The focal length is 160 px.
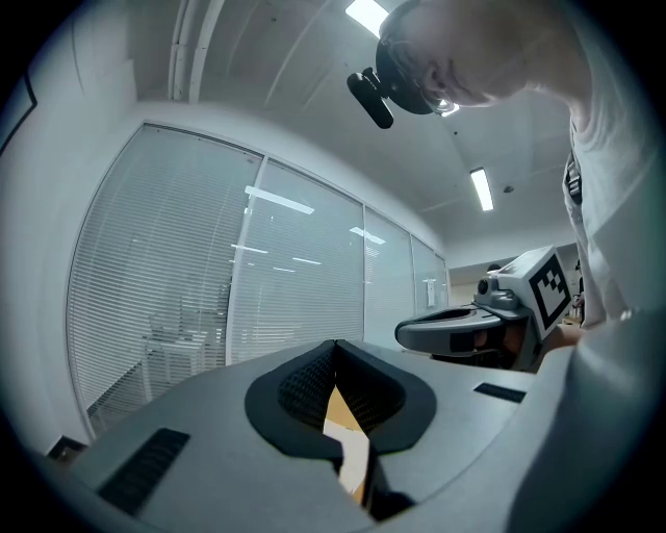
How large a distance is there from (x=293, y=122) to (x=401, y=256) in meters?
2.161

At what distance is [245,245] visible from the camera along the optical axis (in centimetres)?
92.5

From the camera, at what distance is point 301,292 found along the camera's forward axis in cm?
112.3

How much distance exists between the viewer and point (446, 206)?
314.6cm

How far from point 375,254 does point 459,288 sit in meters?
4.262

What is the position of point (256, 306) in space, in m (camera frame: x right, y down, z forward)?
(-0.481, 0.263, 0.906)

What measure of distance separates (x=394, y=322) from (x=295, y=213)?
168.1cm

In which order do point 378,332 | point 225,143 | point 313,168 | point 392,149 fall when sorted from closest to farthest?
point 225,143 < point 313,168 < point 378,332 < point 392,149

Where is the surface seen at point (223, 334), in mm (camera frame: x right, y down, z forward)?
(-621, 396, 736)

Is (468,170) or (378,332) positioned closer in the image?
(378,332)

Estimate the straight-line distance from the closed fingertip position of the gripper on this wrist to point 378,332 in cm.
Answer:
172.3

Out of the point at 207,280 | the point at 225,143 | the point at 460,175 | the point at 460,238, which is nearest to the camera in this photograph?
the point at 207,280

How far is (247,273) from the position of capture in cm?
90.6

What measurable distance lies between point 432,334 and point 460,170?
3.690 meters

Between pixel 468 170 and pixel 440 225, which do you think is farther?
pixel 440 225

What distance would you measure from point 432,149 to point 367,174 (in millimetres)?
1353

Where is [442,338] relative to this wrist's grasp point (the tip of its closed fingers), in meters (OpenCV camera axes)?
(0.093, 0.016, 0.011)

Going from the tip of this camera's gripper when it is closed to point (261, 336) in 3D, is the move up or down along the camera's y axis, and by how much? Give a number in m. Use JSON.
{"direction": "down", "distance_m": 0.402}

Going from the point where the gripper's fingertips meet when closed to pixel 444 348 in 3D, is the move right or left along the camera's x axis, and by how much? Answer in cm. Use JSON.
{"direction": "right", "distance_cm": 9.5}

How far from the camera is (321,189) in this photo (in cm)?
141.1

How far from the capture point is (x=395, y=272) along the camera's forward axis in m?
1.984

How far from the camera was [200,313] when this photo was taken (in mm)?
686

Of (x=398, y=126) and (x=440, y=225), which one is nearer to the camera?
(x=398, y=126)

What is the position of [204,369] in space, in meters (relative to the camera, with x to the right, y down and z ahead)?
(-0.708, 0.575, 0.621)

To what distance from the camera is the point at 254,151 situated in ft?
3.360

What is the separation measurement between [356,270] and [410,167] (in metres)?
2.318

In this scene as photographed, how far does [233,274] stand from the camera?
847 mm
